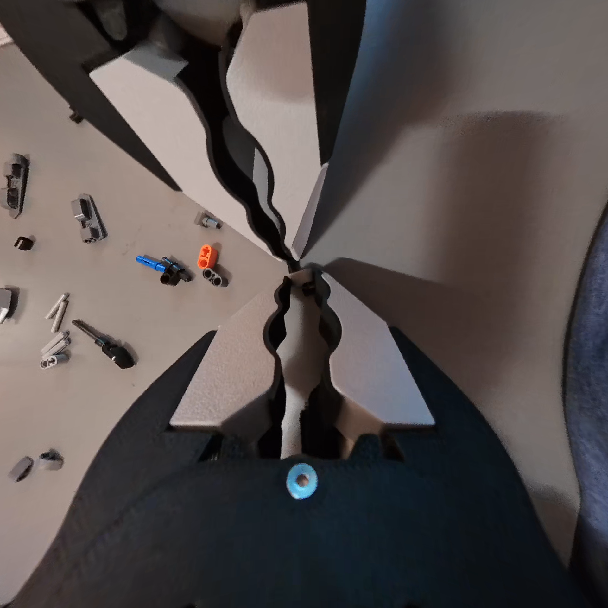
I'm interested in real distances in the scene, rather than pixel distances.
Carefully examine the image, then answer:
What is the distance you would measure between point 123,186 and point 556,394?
0.953 ft

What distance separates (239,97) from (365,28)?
139mm

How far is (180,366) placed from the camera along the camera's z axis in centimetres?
7.9

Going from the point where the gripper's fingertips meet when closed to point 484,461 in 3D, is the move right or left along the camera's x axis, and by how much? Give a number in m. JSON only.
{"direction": "right", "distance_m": 0.039}

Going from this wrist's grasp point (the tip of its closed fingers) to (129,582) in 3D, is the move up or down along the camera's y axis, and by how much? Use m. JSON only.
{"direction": "down", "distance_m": 0.057}

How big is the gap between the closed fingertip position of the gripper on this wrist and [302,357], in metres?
0.048

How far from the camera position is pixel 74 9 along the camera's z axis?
6.1 cm

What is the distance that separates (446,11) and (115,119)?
0.606ft

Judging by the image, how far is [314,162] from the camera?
0.304 ft

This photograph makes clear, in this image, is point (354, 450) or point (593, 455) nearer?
point (354, 450)

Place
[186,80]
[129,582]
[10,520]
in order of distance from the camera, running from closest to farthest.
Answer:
[129,582] < [186,80] < [10,520]

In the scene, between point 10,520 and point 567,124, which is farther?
point 10,520

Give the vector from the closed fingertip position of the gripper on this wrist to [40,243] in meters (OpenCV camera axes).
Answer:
(-0.201, -0.031, 0.043)

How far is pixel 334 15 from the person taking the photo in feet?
0.203

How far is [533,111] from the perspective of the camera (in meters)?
0.133

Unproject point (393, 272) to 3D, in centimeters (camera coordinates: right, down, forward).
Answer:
(5.1, -1.8, 14.5)

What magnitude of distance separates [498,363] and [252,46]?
16.6 centimetres

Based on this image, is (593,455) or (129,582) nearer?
(129,582)

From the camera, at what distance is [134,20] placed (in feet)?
0.217

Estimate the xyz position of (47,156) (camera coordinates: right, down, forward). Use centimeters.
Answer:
(-19.7, -11.3, 19.5)

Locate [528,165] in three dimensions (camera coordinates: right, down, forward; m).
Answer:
(0.117, -0.072, 0.133)

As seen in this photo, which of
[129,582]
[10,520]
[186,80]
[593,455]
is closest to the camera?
[129,582]

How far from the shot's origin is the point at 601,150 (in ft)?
0.416

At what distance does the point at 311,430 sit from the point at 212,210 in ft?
0.428

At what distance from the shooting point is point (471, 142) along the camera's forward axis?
0.139 metres

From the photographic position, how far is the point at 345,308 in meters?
0.104

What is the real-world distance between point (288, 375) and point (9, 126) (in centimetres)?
29.6
